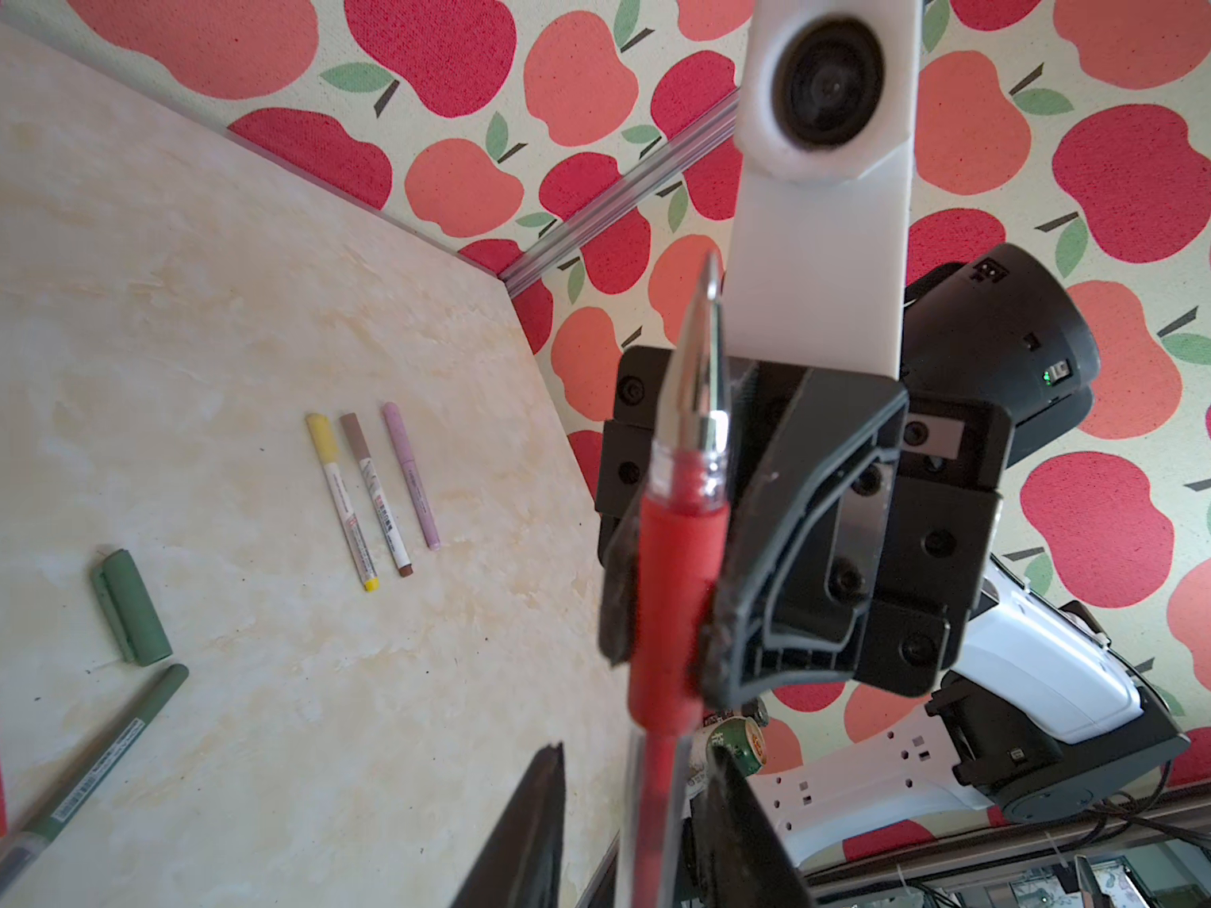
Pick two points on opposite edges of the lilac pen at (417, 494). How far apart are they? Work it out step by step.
True size: about 13.9 cm
Opposite edges: (388, 402), (435, 549)
Size in the image = sqrt((435 - 388)^2 + (549 - 402)^2) = 154 px
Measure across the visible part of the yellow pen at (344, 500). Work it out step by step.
True size: about 14.1 cm
Opposite edges: (315, 413), (374, 590)
Size in the image = sqrt((374 - 315)^2 + (590 - 413)^2) = 187 px
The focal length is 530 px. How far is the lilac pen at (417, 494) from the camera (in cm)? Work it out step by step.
Distance from the camera = focal length * true size / size in the image = 530 * 13.9 / 154 = 47.8 cm
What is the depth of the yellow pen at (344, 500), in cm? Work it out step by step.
Distance from the camera = focal length * true size / size in the image = 530 * 14.1 / 187 = 40.0 cm
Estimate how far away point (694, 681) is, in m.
0.07
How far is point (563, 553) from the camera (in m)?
0.69
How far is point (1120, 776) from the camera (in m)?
0.33
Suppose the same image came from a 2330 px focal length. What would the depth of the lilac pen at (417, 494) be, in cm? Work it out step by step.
Distance from the camera = focal length * true size / size in the image = 2330 * 13.9 / 154 = 210.3 cm
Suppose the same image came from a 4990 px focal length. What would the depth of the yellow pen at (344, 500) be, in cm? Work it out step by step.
Distance from the camera = focal length * true size / size in the image = 4990 * 14.1 / 187 = 376.3 cm
